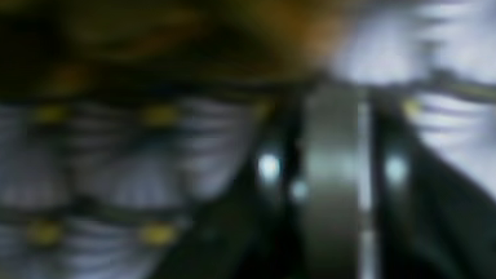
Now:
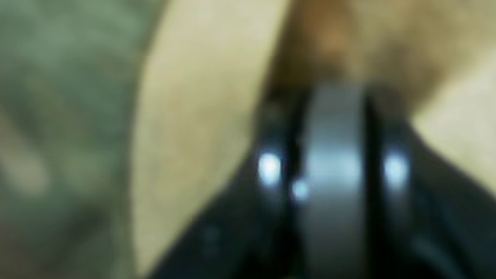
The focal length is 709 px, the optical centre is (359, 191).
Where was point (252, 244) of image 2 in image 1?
on the gripper
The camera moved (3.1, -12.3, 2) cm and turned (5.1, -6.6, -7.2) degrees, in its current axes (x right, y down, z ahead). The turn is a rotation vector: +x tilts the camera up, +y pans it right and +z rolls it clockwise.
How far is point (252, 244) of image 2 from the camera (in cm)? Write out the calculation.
Match in image 1: it moves with the camera, so can't triangulate
Depth by eye: about 8.4 cm
